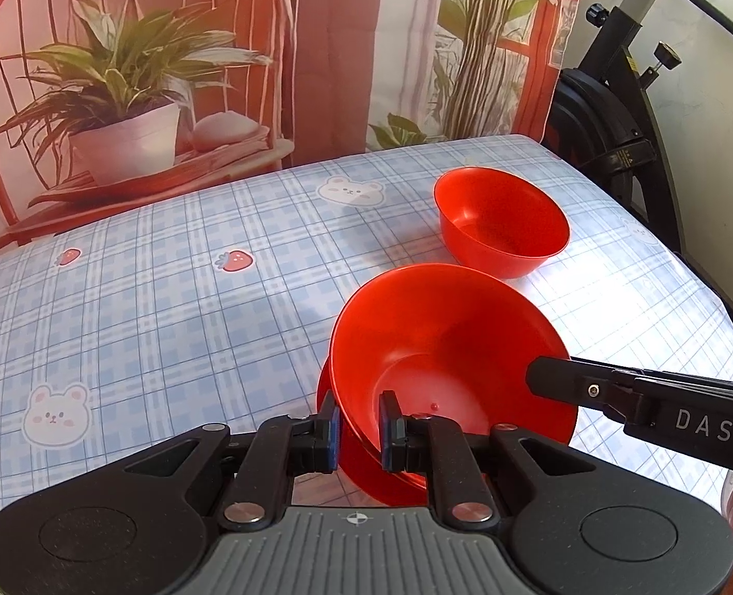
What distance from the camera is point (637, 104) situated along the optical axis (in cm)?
53.9

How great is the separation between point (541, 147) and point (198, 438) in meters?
0.578

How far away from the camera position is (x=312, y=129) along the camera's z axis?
51.3 cm

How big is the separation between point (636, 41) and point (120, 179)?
0.941 m

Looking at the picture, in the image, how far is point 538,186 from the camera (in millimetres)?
418

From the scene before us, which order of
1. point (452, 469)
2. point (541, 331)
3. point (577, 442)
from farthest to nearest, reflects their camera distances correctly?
point (577, 442) > point (541, 331) > point (452, 469)

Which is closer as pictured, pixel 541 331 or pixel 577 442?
pixel 541 331

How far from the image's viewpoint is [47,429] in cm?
19.1

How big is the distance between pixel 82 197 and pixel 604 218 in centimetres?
65.7

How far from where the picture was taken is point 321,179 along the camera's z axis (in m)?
0.392

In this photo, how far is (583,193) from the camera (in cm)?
42.4

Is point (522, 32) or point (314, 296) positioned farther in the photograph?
point (522, 32)

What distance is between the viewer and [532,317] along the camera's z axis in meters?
0.182

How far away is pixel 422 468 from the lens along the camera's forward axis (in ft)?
0.318

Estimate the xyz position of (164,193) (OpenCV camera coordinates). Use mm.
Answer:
(-265, -139, 448)

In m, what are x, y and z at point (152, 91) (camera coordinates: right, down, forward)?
(-0.245, -0.241, 0.349)

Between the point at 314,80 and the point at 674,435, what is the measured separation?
20.52 inches

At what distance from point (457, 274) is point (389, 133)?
0.450 metres

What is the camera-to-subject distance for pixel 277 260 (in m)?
0.308

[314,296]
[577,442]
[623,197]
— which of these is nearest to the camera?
[577,442]

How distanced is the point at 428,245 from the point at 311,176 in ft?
0.501

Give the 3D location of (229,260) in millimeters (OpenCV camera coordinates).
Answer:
(-113, -31, 305)

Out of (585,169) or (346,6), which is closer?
(346,6)
